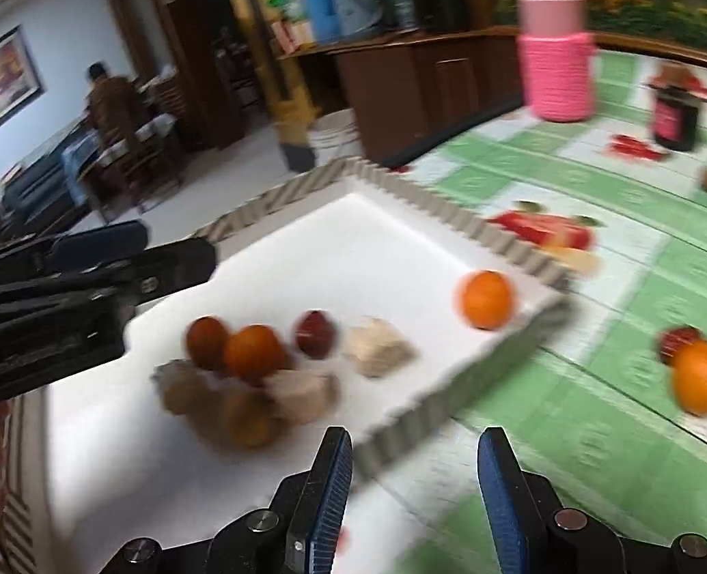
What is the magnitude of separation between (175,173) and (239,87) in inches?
57.53

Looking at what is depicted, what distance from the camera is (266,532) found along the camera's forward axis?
0.070 meters

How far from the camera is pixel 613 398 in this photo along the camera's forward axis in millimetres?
165

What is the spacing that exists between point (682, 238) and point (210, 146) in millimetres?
3946

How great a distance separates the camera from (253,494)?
176mm

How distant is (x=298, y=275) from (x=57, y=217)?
4.356m

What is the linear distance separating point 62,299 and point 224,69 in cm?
450.4

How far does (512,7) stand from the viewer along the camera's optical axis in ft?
3.643

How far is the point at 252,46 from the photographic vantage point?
79.35 inches

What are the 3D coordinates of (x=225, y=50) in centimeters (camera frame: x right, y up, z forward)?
(-138.7, 246.9, 375.7)

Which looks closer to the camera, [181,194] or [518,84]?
[518,84]

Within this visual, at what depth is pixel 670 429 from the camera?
142mm

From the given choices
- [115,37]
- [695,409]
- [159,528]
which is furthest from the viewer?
[115,37]

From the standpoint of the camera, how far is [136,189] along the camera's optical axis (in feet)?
9.935

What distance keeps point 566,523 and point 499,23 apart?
1516 millimetres

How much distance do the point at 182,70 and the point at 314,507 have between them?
3.899 m

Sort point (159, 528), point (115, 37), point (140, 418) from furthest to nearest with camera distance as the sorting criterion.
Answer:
point (115, 37) > point (140, 418) > point (159, 528)

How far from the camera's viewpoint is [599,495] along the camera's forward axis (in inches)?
5.29

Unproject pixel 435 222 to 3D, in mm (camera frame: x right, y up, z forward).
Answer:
(53, 43, 271)

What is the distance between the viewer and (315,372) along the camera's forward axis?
0.665 feet

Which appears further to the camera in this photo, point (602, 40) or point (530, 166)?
point (602, 40)

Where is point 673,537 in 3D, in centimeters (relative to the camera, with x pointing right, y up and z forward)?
(12.4, -9.7, 10.7)

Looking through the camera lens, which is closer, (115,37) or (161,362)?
(161,362)
